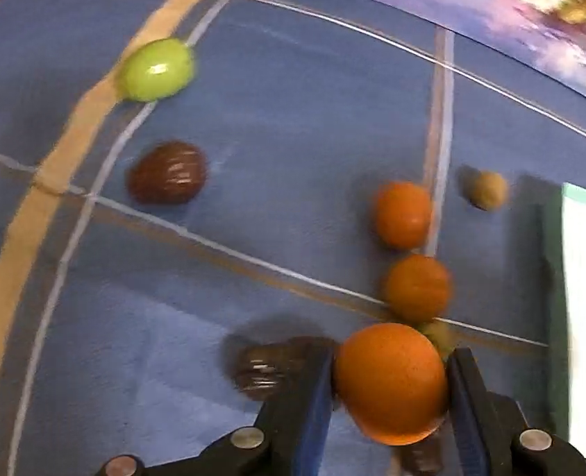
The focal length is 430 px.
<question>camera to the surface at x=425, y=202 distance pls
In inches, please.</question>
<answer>It's 8.8 in away.</answer>
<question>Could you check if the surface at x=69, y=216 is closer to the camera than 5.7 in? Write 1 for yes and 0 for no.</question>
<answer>0</answer>
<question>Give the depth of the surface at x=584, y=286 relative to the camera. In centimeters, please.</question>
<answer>Estimated at 25.1 cm.</answer>
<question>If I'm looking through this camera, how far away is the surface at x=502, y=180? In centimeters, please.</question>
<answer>25.8 cm or so.</answer>
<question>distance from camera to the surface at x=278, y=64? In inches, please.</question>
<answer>The depth is 11.6 in.</answer>
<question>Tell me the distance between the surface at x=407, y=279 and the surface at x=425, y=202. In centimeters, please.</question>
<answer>About 4.6 cm.</answer>
